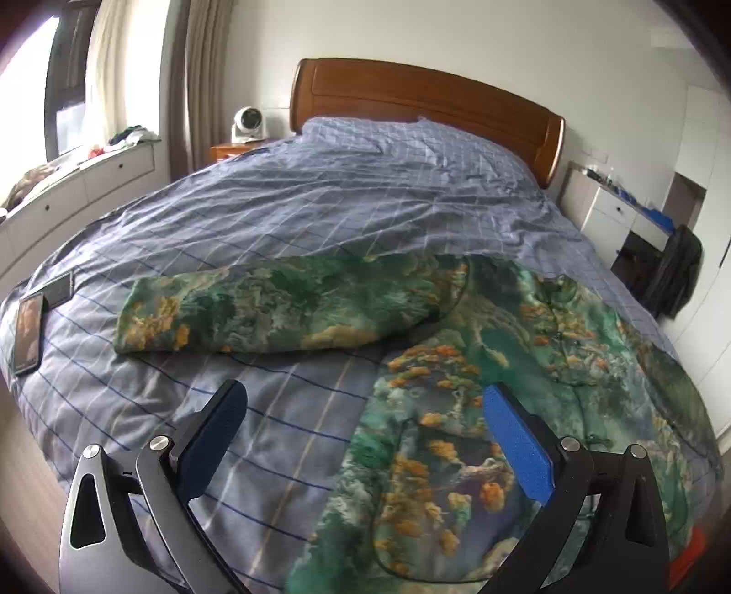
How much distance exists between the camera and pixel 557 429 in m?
0.230

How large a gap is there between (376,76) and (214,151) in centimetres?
117.3

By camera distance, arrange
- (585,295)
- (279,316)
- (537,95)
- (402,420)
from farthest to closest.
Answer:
(537,95) → (585,295) → (279,316) → (402,420)

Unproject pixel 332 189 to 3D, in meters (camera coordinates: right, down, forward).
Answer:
(-0.083, -0.308, 0.711)

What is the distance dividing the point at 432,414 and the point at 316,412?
0.109 meters

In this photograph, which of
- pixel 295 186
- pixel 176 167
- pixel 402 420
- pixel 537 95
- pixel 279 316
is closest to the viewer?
pixel 402 420

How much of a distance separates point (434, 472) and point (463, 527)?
5.7cm

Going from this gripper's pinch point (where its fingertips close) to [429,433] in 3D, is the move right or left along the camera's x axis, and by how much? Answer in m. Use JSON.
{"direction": "right", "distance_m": 0.059}

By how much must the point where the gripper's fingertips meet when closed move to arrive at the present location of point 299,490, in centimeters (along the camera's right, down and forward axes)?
(-5.2, 11.9, 6.2)

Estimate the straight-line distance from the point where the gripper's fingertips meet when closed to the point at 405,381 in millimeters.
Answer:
152

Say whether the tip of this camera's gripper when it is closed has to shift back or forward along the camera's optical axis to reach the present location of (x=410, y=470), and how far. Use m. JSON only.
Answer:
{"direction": "forward", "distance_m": 0.068}

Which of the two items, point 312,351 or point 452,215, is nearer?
point 312,351

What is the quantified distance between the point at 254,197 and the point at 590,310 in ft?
2.551

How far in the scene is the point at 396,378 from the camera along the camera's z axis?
276 mm

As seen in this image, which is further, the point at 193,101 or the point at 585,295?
the point at 193,101

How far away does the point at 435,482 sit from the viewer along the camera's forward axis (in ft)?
0.628

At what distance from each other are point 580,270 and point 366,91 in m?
1.555

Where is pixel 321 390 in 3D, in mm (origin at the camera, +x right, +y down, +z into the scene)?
(-41, 86, 270)

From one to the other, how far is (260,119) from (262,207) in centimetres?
161.3

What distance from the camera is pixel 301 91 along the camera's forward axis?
1.425 metres

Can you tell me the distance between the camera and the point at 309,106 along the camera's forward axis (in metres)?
1.480

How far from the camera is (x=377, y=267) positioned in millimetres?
404

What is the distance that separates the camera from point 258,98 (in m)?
1.577

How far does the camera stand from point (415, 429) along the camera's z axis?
22.9 cm

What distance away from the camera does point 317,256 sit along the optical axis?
1.315 ft

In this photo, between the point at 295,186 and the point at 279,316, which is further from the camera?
the point at 295,186

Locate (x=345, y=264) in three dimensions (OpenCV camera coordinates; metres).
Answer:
(-0.025, -0.055, 0.392)
